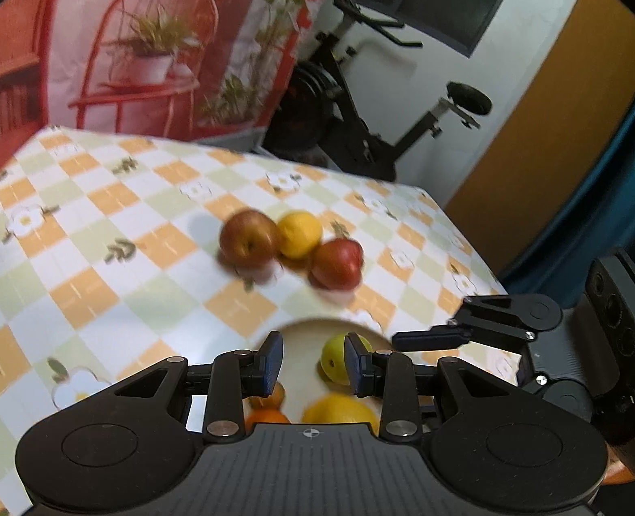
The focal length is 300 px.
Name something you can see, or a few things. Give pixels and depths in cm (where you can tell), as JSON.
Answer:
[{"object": "exercise bike", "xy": [354, 116]}, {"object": "lemon", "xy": [338, 409], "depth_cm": 19.4}]

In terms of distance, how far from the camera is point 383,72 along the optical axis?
4.353 ft

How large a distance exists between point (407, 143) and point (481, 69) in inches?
23.30

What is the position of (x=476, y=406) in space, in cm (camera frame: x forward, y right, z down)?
(6.2, 4.0, 3.7)

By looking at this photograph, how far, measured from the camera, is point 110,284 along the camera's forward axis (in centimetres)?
23.8

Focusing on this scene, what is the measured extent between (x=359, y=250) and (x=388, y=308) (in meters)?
0.09

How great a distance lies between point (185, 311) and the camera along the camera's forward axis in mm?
258

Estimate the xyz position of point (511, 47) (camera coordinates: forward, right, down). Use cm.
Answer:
(95.8, 92.9, -101.4)

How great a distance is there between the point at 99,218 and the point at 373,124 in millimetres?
1468

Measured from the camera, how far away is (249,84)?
3.413 feet

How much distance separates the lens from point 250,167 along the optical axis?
482 mm

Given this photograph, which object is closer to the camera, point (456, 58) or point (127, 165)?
point (127, 165)

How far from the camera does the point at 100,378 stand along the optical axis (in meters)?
0.18

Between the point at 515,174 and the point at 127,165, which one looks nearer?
the point at 127,165

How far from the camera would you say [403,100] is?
134.6cm

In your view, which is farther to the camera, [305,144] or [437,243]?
[305,144]

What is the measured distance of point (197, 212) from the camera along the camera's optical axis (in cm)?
35.5

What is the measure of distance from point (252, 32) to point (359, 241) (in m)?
0.92
